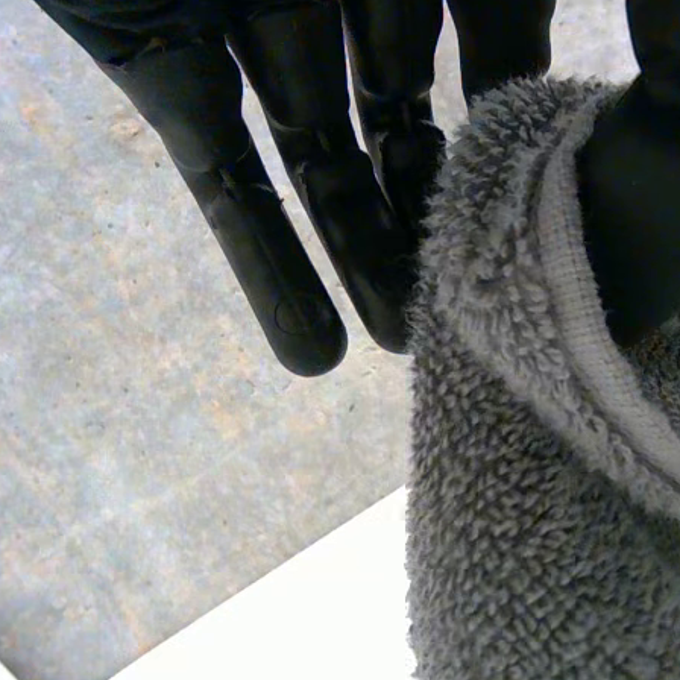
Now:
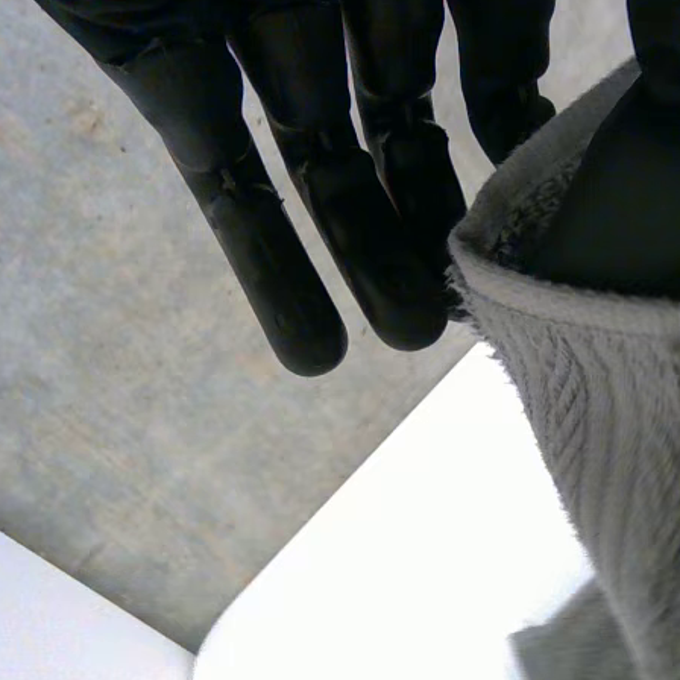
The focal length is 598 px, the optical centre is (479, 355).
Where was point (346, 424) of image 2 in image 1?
[305, 500]
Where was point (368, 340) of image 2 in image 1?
[352, 418]
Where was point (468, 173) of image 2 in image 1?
hidden
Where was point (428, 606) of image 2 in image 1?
out of view
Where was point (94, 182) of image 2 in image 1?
[116, 189]
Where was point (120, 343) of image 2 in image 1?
[90, 360]
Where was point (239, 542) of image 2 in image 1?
[151, 602]
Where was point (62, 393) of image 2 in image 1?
[8, 398]
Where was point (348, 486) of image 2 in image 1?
[288, 568]
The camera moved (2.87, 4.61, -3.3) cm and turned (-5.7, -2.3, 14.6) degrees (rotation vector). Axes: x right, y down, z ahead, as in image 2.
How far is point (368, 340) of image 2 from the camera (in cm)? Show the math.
Same point in image 1: (352, 418)
Lens distortion: small
Without the rotation = (352, 418) rotated by (5.7, 2.3, -14.6) degrees = (390, 385)
Shift in y = 385 - 340 = 45 px
Pixels from centre = 385 - 355 = 30 px
Depth = (focal length * move down - pixels from centre * move ahead) / shift = (598 * 4.61 - 30 * (-3.3)) / 45 = (2756.78 - (-99)) / 45 = 2855.78 / 45 = 63.5 cm
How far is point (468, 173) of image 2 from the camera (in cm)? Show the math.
Same point in image 1: hidden, so can't triangulate
Depth ~ 65.6 cm
